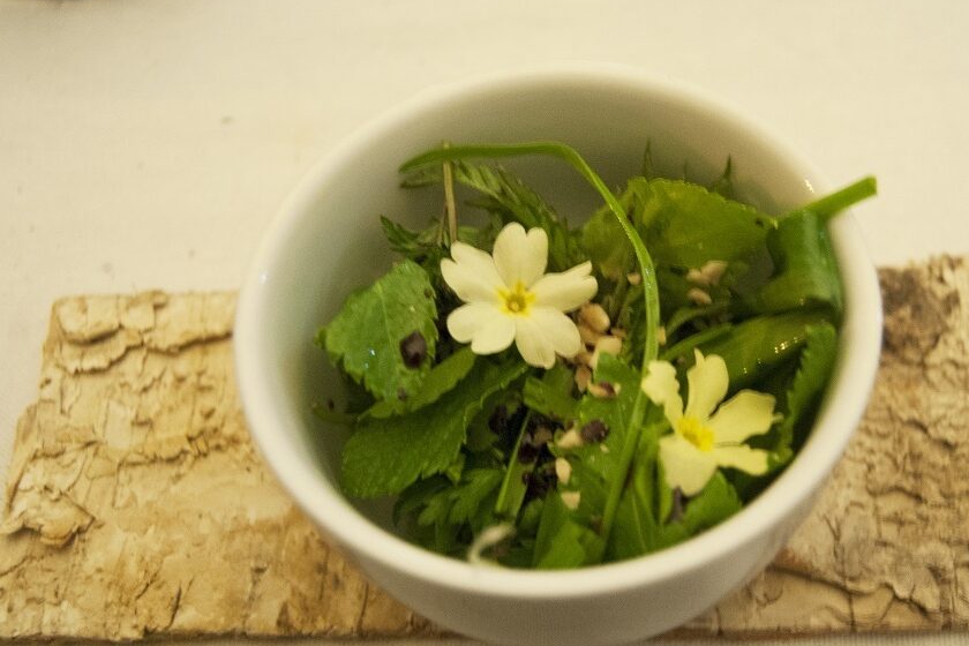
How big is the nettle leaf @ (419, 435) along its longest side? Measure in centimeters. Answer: 4.3
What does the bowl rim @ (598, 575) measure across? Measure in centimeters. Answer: 11.4
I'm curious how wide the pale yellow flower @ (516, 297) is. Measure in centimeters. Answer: 3.2
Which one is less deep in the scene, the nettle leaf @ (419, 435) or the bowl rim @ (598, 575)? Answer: bowl rim
